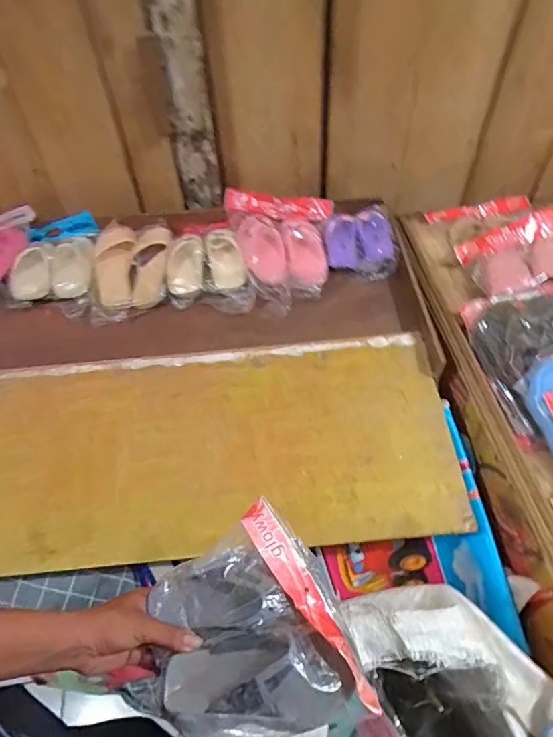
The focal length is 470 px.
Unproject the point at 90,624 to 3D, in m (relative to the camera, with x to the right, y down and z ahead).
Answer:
(-0.183, 0.252, 0.462)

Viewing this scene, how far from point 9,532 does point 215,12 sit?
3.307 ft

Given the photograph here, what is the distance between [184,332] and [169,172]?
425 millimetres

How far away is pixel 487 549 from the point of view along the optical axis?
2.623 feet

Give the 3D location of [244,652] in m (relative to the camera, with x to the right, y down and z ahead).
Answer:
(-0.033, 0.286, 0.475)

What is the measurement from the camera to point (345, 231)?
3.630 feet

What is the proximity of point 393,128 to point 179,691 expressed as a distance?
1.177 meters

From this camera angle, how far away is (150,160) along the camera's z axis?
110.1cm

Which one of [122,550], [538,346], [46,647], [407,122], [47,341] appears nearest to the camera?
[46,647]

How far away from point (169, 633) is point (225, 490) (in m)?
0.311

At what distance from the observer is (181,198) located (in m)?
1.191

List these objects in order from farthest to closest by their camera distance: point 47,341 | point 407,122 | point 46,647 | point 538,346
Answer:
1. point 407,122
2. point 47,341
3. point 538,346
4. point 46,647

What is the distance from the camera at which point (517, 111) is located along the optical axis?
1.125m

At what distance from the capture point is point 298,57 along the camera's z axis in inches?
40.98

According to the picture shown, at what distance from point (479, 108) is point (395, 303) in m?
0.522

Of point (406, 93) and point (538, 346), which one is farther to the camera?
point (406, 93)

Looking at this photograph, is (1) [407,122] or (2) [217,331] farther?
(1) [407,122]

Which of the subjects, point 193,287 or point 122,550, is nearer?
point 122,550

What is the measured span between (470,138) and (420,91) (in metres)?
0.184

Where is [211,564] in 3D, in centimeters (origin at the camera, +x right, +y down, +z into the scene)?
(-7.1, 21.4, 51.4)

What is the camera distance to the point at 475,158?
1.200 m

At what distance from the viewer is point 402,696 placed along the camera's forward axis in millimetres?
772

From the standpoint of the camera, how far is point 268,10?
97.1 centimetres
